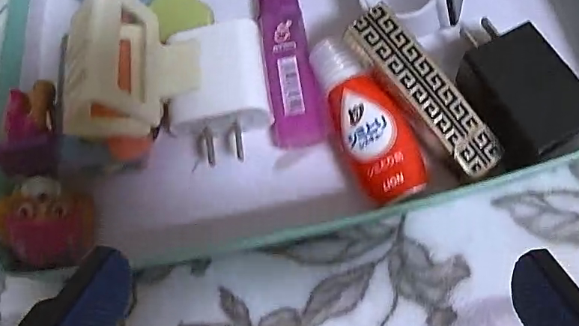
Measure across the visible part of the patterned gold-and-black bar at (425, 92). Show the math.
Actual size ~ 2.2 cm
Endpoints: (404, 110), (446, 76)
Size in the image = sqrt((446 - 404)**2 + (110 - 76)**2) = 54 px
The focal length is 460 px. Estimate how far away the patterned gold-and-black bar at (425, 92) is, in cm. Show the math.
Depth = focal length * actual size / size in the image = 460 * 2.2 / 54 = 18.7 cm
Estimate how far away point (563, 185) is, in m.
0.18
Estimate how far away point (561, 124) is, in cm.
15.8
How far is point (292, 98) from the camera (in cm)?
19.3
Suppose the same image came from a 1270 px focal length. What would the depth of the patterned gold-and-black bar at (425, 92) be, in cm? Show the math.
Depth = focal length * actual size / size in the image = 1270 * 2.2 / 54 = 51.7 cm
